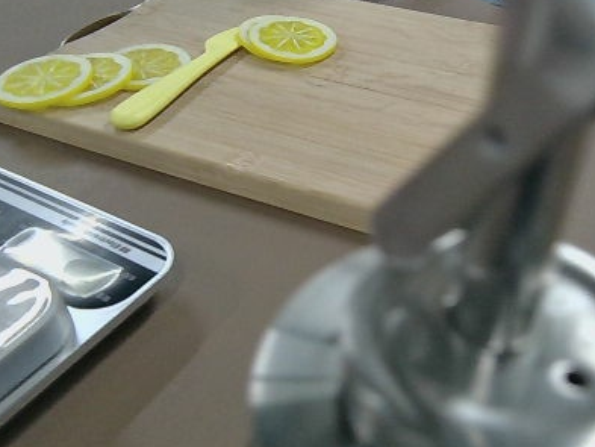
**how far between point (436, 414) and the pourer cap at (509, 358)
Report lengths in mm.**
21

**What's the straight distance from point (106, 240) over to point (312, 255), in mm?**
92

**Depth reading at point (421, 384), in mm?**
147

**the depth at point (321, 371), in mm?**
168

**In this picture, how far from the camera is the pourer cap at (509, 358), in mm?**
149

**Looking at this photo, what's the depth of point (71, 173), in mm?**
399

